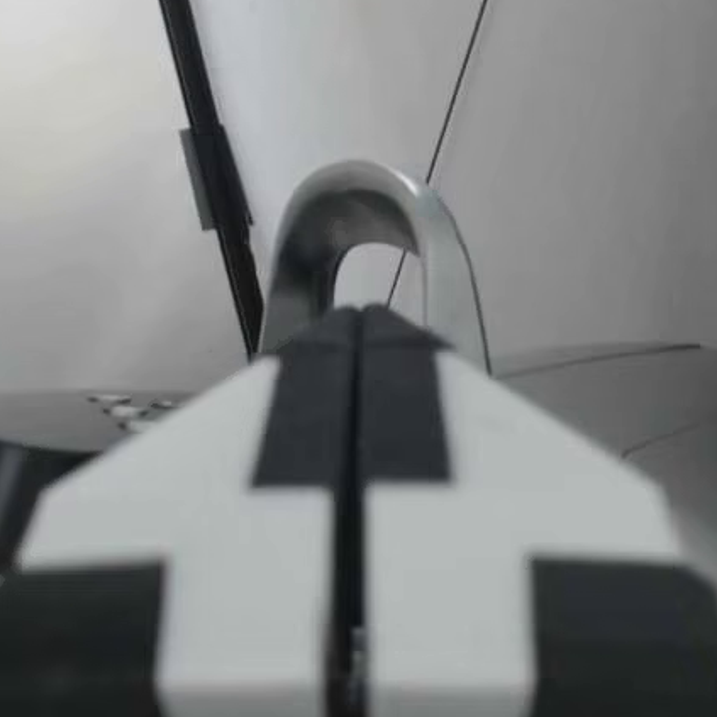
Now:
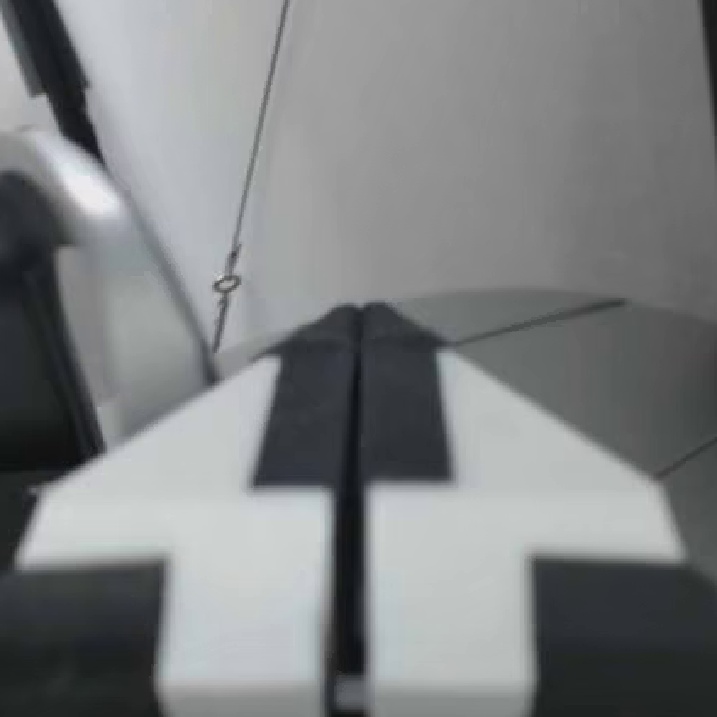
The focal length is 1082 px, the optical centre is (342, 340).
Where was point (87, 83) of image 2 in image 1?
[251, 221]
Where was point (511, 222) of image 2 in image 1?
[612, 311]
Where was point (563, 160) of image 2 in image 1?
[655, 257]
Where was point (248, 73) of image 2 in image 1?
hidden
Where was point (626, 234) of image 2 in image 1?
[703, 313]
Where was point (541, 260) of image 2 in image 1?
[636, 340]
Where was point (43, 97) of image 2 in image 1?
[213, 231]
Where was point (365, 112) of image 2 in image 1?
[496, 230]
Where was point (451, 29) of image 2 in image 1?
[570, 161]
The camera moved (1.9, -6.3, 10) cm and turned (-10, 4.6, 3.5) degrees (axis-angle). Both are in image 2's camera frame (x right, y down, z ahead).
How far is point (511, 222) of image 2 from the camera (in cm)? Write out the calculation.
In image 1: (612, 311)
Lens distortion: small
With the camera's turn undone = (612, 311) rotated by (10, -4.6, -3.5) degrees = (518, 107)
Shift in y = 107 - 222 = -115 px
Pixels from centre = 107 - 340 = -233 px
Depth = (focal length × move down - pixels from centre × move ahead) / shift = (1082 × (-6.3) - (-233) × 10) / (-115) = (-6816.6 - (-2330)) / (-115) = -4486.6 / (-115) = 39.0 cm
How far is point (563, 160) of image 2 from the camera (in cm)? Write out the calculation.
In image 1: (655, 257)
Lens distortion: small
With the camera's turn undone = (655, 257) rotated by (10, -4.6, -3.5) degrees = (559, 49)
Shift in y = 49 - 160 = -111 px
Pixels from centre = 49 - 340 = -291 px
Depth = (focal length × move down - pixels from centre × move ahead) / shift = (1082 × (-6.3) - (-291) × 10) / (-111) = (-6816.6 - (-2910)) / (-111) = -3906.6 / (-111) = 35.2 cm
